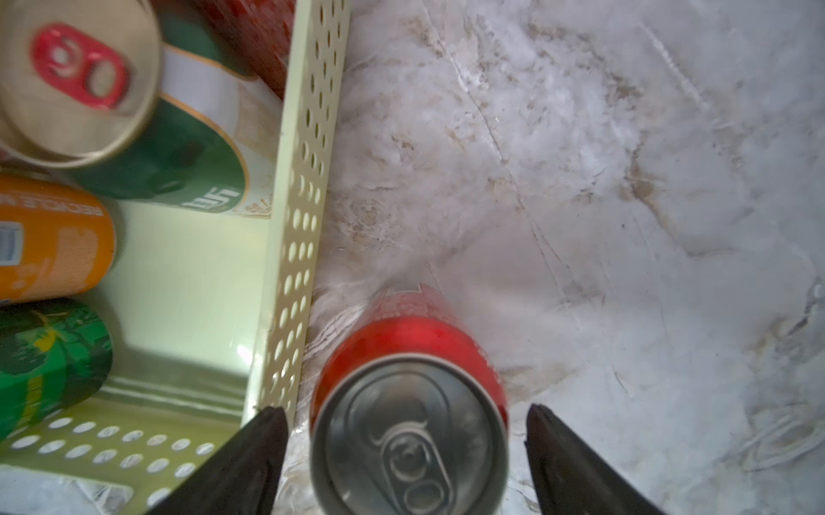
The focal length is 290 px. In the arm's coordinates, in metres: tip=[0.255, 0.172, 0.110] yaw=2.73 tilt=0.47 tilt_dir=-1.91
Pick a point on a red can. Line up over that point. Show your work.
Red can: at (408, 410)
Spot straight below the gripper: (408, 421)
Offset right in the image: about 0.001 m
Offset up in the image: about 0.011 m
Image right, in the arm's axes = (cos(yaw), sin(yaw)) = (cos(2.73), sin(2.73)) = (-0.916, 0.400)
Image up, in the arm's axes = (-sin(yaw), cos(yaw)) = (-0.400, -0.916)
Move = offset right * image right + offset up * image up = 0.001 * (-0.916, 0.400) + 0.011 * (-0.400, -0.916) = (-0.005, -0.010) m
Goal = tip + move = (0.255, 0.172) + (-0.005, -0.010) = (0.250, 0.162) m
Length of the move = sqrt((-0.005)^2 + (-0.010)^2) = 0.011 m
Already lined up (within 0.02 m)? 0.011 < 0.02, so yes
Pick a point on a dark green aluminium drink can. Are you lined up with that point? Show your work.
Dark green aluminium drink can: at (73, 358)
Spot straight below the gripper: (408, 421)
Offset right in the image: about -0.192 m
Offset up in the image: about -0.004 m
Image right, in the arm's axes = (cos(yaw), sin(yaw)) = (cos(2.73), sin(2.73)) = (-0.916, 0.400)
Image up, in the arm's axes = (-sin(yaw), cos(yaw)) = (-0.400, -0.916)
Move = offset right * image right + offset up * image up = -0.192 * (-0.916, 0.400) + (-0.004) * (-0.400, -0.916) = (0.177, -0.073) m
Goal = tip + move = (0.255, 0.172) + (0.177, -0.073) = (0.432, 0.099) m
Length of the move = sqrt(0.177^2 + (-0.073)^2) = 0.191 m
Lined up (within 0.02 m)? 0.191 >= 0.02, so no
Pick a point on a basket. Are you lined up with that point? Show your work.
Basket: at (135, 437)
Spot straight below the gripper: (408, 421)
Offset right in the image: about -0.164 m
Offset up in the image: about -0.051 m
Image right, in the arm's axes = (cos(yaw), sin(yaw)) = (cos(2.73), sin(2.73)) = (-0.916, 0.400)
Image up, in the arm's axes = (-sin(yaw), cos(yaw)) = (-0.400, -0.916)
Move = offset right * image right + offset up * image up = -0.164 * (-0.916, 0.400) + (-0.051) * (-0.400, -0.916) = (0.171, -0.019) m
Goal = tip + move = (0.255, 0.172) + (0.171, -0.019) = (0.426, 0.153) m
Length of the move = sqrt(0.171^2 + (-0.019)^2) = 0.172 m
Lined up (within 0.02 m)? 0.172 >= 0.02, so no
